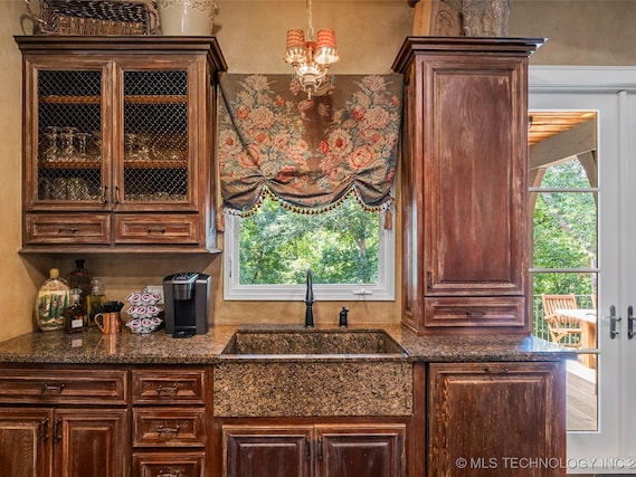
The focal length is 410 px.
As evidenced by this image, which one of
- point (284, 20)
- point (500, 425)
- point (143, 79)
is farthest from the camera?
point (284, 20)

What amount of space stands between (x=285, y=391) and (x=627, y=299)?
6.84ft

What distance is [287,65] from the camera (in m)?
2.40

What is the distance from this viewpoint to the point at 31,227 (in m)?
2.02

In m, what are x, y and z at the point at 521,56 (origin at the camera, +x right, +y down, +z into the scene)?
(1.00, -0.90, 2.09)

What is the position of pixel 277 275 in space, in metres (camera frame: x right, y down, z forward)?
(-0.24, 0.22, 2.47)

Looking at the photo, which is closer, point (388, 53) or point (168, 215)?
point (168, 215)

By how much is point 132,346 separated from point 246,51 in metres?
1.73

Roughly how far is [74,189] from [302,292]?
4.39 ft

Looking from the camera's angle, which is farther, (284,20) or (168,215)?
(284,20)

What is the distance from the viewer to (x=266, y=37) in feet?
7.90

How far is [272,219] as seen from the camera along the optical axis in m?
2.47

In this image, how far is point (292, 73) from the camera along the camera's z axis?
93.4 inches

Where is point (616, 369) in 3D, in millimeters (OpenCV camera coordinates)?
(1729, 759, 2470)

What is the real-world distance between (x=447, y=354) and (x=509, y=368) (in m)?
0.26

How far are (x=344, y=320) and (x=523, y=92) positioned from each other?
1.48 m

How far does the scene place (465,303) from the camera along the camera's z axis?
2.07 m

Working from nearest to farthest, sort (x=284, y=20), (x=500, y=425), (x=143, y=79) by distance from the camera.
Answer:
(x=500, y=425) < (x=143, y=79) < (x=284, y=20)

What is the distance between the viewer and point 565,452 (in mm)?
1749

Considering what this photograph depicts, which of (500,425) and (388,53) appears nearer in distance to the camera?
(500,425)

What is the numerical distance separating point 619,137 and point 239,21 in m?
2.31

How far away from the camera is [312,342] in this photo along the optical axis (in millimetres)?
2291

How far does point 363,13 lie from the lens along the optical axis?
244 centimetres
